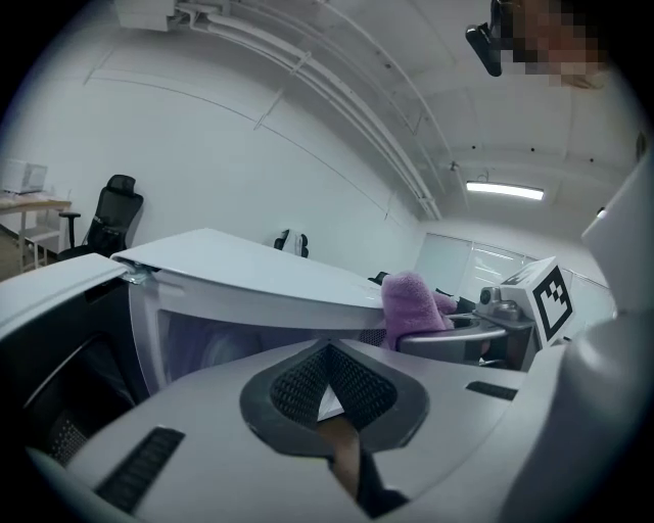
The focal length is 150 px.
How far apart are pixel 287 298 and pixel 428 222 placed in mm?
4202

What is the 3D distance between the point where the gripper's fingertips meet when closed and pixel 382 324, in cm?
9.8

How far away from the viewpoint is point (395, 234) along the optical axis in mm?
3028

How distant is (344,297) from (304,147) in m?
2.160

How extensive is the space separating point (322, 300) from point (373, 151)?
9.890 feet

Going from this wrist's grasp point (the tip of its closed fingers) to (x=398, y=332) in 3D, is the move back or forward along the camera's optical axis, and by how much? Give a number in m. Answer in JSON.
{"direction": "forward", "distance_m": 0.021}

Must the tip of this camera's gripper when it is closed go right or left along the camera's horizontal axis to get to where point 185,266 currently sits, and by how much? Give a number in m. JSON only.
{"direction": "left", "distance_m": 0.099}

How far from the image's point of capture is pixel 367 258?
270.4 centimetres

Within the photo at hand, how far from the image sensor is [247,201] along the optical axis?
1.502m

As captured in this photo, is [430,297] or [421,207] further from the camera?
[421,207]

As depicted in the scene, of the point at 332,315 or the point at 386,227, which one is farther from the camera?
the point at 386,227

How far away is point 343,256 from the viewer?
7.900 ft

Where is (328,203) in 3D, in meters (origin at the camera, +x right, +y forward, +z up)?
(0.023, 2.046, 0.837)

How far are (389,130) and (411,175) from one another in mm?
820

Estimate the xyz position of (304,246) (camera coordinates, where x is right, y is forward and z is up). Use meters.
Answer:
(-0.289, 1.928, 0.222)

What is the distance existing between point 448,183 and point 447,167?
16.85 inches

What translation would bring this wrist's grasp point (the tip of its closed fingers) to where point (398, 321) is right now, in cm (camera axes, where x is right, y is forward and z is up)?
(5.9, 2.3, 0.0)

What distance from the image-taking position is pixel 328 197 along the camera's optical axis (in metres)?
2.025

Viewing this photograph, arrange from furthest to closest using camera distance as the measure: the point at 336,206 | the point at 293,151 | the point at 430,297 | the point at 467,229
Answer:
the point at 467,229
the point at 336,206
the point at 293,151
the point at 430,297

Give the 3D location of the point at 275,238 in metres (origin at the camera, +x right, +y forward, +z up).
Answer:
(-0.611, 1.770, 0.307)

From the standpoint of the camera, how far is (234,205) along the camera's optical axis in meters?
1.440

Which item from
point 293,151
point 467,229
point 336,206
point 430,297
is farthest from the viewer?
point 467,229

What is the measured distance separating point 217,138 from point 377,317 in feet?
6.772

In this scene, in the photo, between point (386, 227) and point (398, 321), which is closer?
point (398, 321)

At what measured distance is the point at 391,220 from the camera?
2.868 m

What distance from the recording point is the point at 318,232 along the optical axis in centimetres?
206.4

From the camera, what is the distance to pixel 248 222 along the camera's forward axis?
5.135ft
